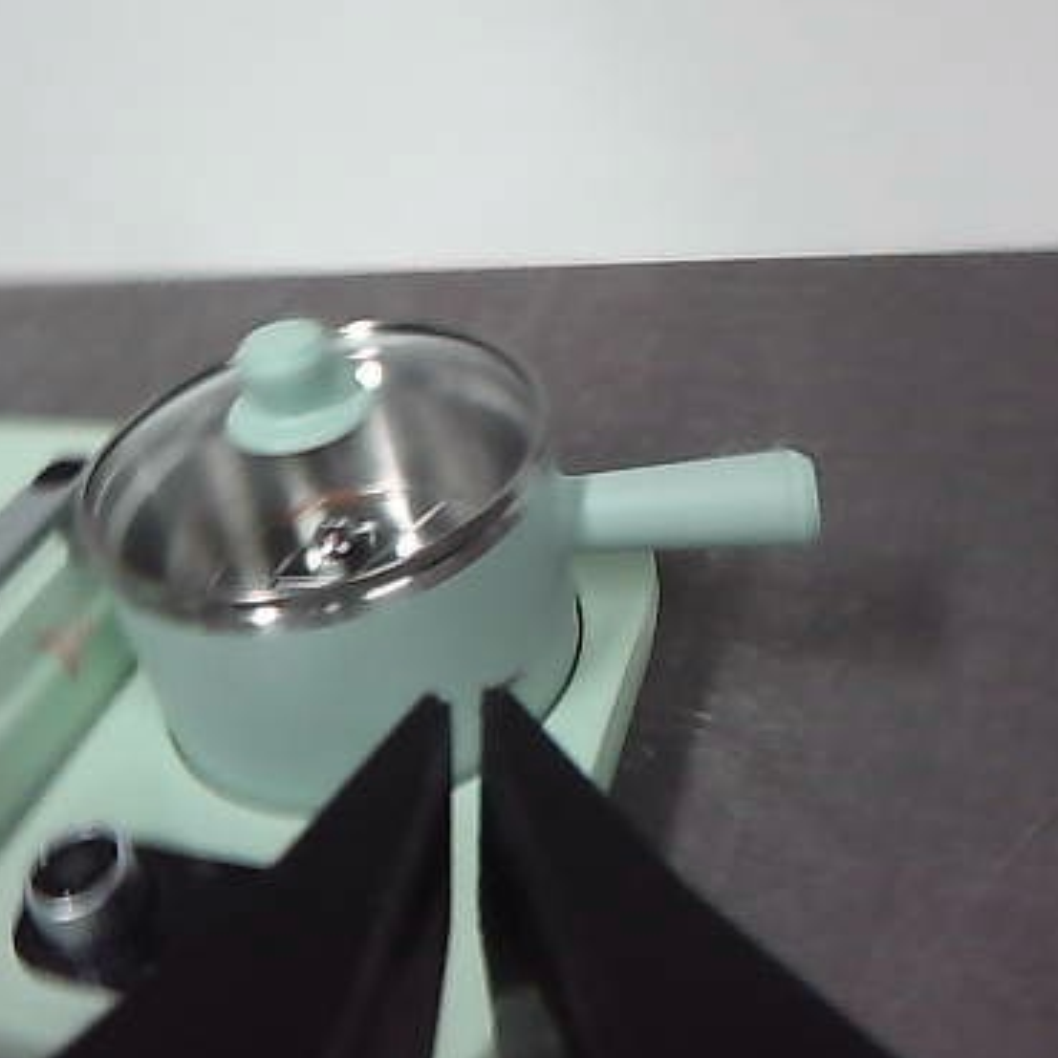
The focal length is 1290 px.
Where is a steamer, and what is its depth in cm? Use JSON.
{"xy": [336, 675], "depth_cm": 37.6}
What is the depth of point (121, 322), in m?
0.88
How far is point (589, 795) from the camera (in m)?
0.10
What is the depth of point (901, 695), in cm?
48.1
